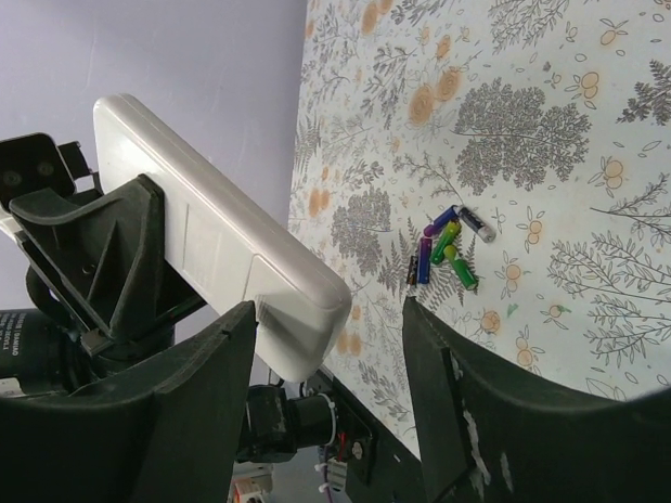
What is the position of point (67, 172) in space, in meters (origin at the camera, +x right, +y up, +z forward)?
(-0.170, 0.050, 0.268)

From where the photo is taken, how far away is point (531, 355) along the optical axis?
0.291 metres

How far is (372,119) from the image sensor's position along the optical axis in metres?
0.507

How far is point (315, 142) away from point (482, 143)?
367 mm

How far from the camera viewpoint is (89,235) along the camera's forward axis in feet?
0.682

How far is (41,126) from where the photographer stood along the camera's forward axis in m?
0.631

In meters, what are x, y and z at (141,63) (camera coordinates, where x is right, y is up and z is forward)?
(-0.309, 0.299, 0.673)

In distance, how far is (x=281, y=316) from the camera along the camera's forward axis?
0.144m

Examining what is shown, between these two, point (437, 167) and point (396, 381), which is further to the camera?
point (396, 381)

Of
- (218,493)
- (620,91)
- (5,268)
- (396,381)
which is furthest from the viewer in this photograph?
(5,268)

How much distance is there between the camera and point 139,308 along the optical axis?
0.193 m

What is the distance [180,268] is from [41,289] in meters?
0.140

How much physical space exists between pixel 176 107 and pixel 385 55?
387mm

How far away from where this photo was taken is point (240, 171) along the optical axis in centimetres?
76.1

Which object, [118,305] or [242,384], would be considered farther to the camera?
[118,305]

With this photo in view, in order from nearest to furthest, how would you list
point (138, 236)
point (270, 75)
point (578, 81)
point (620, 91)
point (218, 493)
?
1. point (218, 493)
2. point (138, 236)
3. point (620, 91)
4. point (578, 81)
5. point (270, 75)

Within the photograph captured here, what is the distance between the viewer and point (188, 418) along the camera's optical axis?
0.262 feet

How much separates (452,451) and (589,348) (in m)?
0.211

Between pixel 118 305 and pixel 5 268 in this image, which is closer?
pixel 118 305

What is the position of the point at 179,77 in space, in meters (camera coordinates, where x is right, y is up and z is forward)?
(-0.257, 0.286, 0.698)

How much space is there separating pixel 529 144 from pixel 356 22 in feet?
1.175

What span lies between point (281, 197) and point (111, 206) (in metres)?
0.623

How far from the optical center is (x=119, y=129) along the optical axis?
16.3 centimetres
